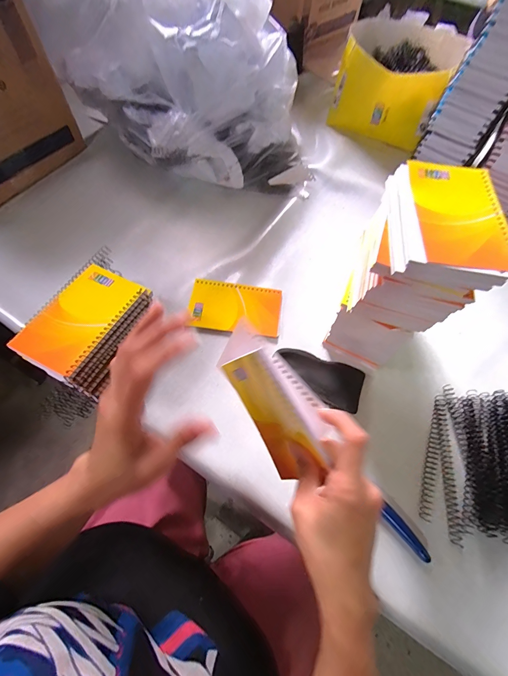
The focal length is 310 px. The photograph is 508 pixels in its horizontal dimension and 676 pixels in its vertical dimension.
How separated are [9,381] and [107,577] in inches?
41.96

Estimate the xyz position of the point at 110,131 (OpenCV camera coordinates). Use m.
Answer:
(-0.276, -0.397, 0.601)

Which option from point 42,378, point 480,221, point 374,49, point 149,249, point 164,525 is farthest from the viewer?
point 42,378

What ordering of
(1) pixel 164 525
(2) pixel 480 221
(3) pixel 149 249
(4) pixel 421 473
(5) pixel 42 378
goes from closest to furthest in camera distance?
(2) pixel 480 221, (4) pixel 421 473, (1) pixel 164 525, (3) pixel 149 249, (5) pixel 42 378

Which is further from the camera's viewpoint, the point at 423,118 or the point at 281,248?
the point at 423,118

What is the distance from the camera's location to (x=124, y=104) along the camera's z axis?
0.545 metres

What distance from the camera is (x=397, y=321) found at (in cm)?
33.0

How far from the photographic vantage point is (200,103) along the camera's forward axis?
50.3 centimetres

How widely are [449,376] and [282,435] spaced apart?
0.885ft

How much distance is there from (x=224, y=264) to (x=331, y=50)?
0.822 metres

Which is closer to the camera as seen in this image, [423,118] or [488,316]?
[488,316]

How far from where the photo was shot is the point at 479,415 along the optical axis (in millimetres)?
386

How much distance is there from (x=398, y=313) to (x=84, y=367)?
33.0 centimetres

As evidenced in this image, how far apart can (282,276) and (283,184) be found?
19.4 cm

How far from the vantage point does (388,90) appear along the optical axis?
56.7 centimetres

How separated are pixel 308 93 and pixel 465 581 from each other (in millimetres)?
931

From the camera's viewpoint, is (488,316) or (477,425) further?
(488,316)

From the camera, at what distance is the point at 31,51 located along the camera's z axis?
45.4 centimetres

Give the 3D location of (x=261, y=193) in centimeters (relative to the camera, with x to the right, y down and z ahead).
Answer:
(1.4, -25.9, 56.3)

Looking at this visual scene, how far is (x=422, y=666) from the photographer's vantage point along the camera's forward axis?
2.830 ft

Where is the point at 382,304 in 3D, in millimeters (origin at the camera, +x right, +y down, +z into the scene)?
(127, -33, 311)

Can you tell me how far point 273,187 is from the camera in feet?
1.864

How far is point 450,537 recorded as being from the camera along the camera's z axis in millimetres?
328
